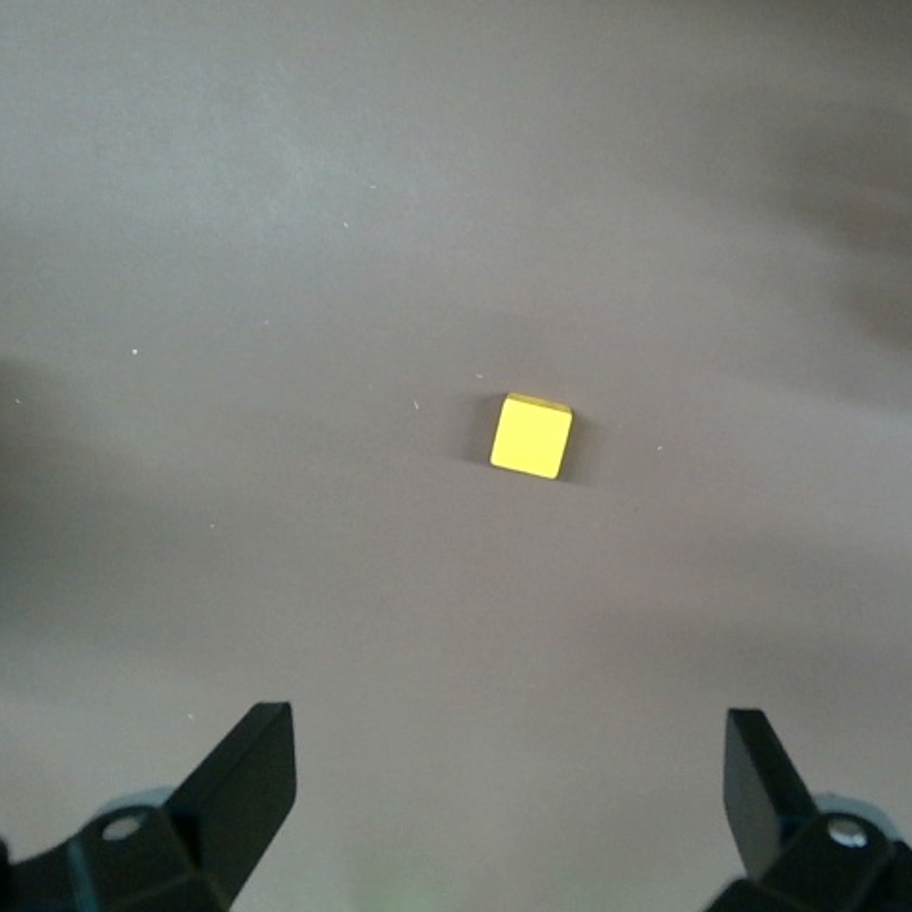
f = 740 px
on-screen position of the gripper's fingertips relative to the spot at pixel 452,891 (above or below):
above
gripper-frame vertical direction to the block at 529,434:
up
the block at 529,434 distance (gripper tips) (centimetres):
37.6
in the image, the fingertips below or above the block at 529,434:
below
